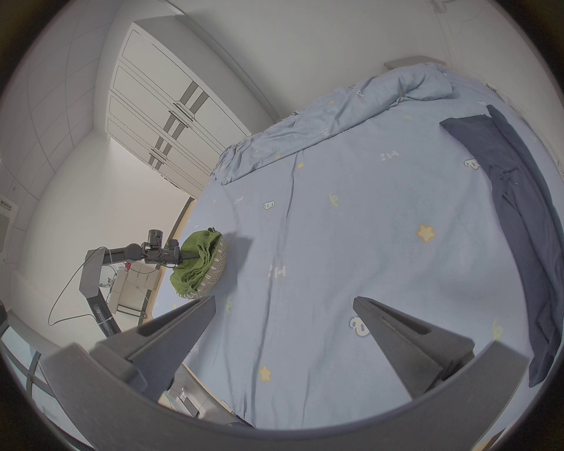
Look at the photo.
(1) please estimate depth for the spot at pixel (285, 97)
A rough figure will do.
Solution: 123 cm, roughly.
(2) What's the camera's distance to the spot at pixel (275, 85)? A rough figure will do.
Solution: 113 cm, roughly.
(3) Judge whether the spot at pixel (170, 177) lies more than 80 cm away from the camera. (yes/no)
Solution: yes
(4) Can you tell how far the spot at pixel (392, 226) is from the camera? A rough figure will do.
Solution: 26 cm or so.
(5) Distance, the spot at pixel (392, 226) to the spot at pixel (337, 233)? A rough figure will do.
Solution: Looks like 12 cm.
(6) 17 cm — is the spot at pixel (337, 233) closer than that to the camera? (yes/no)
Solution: no
